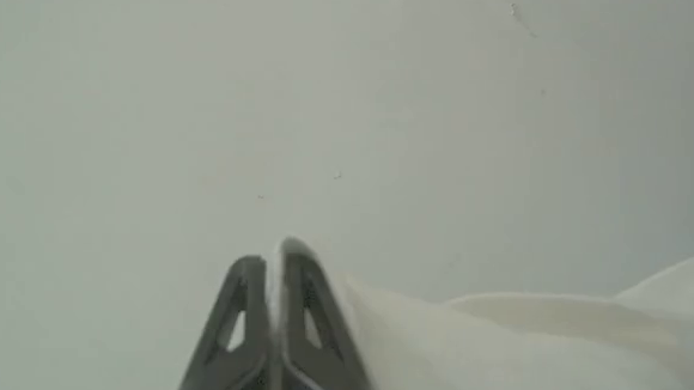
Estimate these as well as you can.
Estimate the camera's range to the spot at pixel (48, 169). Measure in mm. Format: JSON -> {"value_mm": 476}
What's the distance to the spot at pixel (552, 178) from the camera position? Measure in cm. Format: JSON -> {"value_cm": 54}
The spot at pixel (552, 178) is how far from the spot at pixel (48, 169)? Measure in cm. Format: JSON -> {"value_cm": 43}
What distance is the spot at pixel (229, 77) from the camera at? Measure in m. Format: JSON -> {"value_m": 0.51}
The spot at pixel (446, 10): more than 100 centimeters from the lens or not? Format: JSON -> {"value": false}
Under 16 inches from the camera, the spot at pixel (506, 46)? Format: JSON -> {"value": false}
